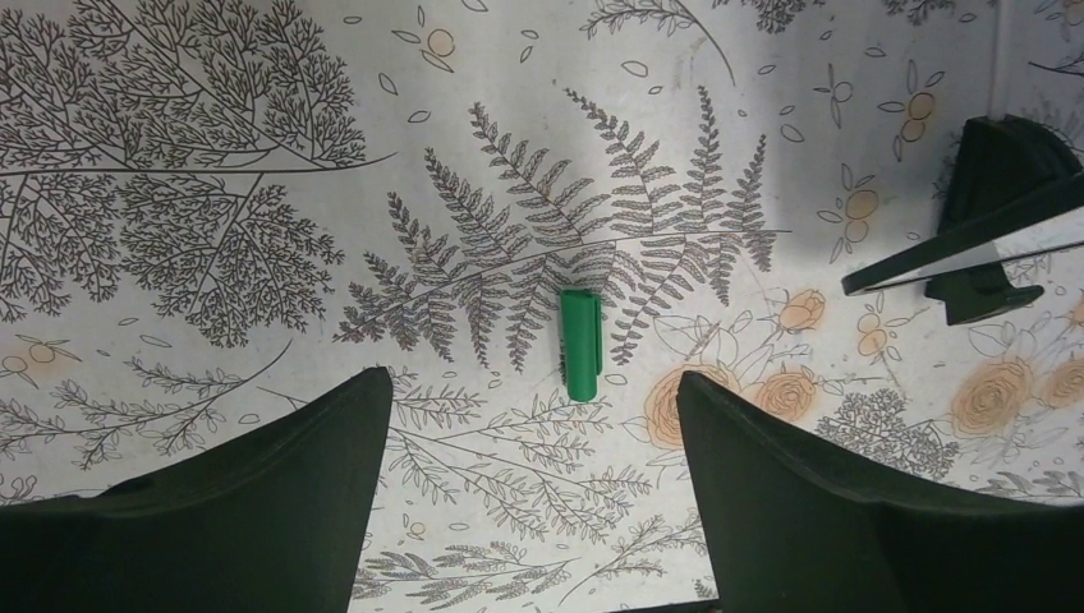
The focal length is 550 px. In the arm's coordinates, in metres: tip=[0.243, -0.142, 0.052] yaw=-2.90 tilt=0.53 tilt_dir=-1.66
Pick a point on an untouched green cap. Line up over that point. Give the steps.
Untouched green cap: at (580, 346)
Going straight down, the gripper lands at: (513, 316)
Offset right in the picture ≈ 0.023 m
Offset up in the picture ≈ -0.009 m
Picture right, in the arm's axes = (cos(yaw), sin(yaw)) = (cos(-2.90), sin(-2.90)) = (-0.971, -0.239)
Picture up, in the arm's axes = (-sin(yaw), cos(yaw)) = (0.239, -0.971)
Move = offset right × picture right + offset up × picture up = 0.023 × (-0.971, -0.239) + (-0.009) × (0.239, -0.971) = (-0.024, 0.003) m
New position = tip + move = (0.243, -0.142) + (-0.024, 0.003) = (0.219, -0.139) m
Length of the move = √((-0.024)² + 0.003²) = 0.024 m
Lined up to begin with (within 0.02 m)? 0.024 ≥ 0.02, so no
